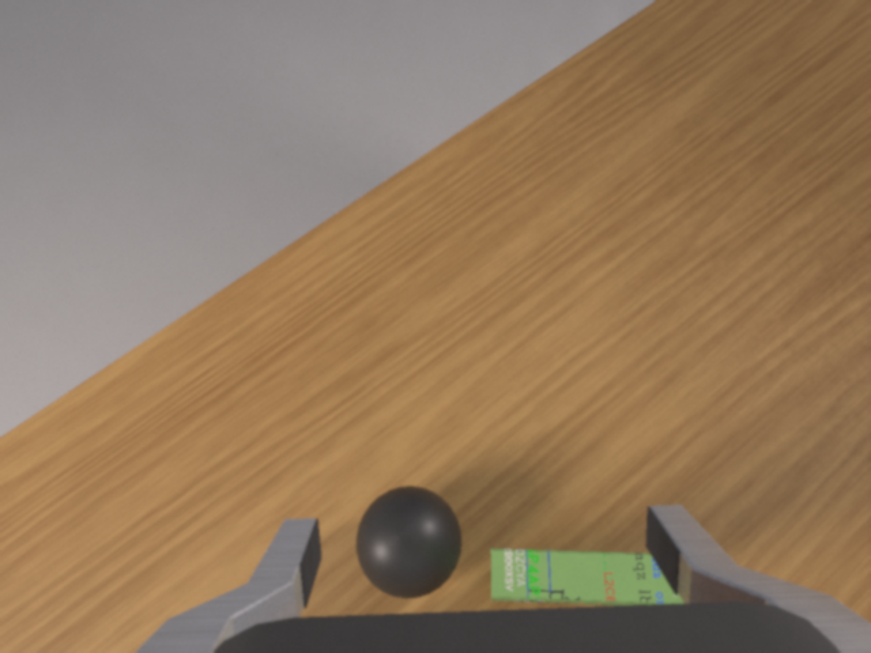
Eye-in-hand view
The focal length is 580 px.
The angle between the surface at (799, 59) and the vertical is 90 degrees.
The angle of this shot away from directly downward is 26 degrees.
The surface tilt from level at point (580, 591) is 0 degrees.
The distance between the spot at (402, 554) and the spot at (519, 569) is 10.1 cm.
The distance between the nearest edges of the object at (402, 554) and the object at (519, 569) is 1.9 cm.
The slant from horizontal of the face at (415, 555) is 25 degrees.
